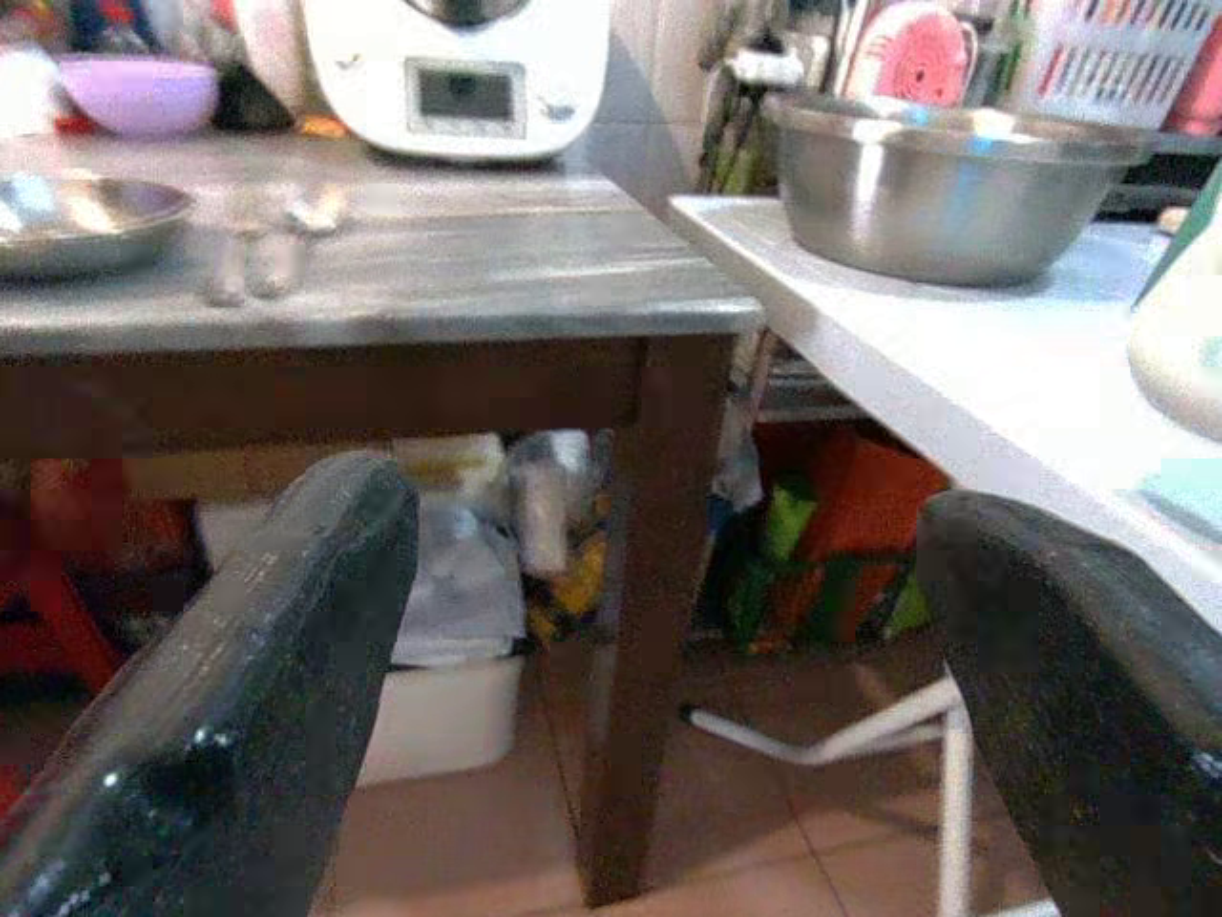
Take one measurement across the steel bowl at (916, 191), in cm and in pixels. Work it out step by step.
Physical size ≈ 22.3 cm
Edges: (780, 178), (1096, 209)
Size in pixels = √((1096 − 780)² + (209 − 178)²) = 318 px
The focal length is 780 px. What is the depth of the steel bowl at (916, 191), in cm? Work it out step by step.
Depth = focal length × physical size ÷ size in pixels = 780 × 22.3 ÷ 318 = 54.7 cm
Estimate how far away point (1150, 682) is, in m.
0.062
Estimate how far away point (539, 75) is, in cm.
77.7
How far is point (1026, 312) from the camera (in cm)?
52.8
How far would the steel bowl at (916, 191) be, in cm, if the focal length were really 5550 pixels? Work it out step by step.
Depth = focal length × physical size ÷ size in pixels = 5550 × 22.3 ÷ 318 = 389.2 cm
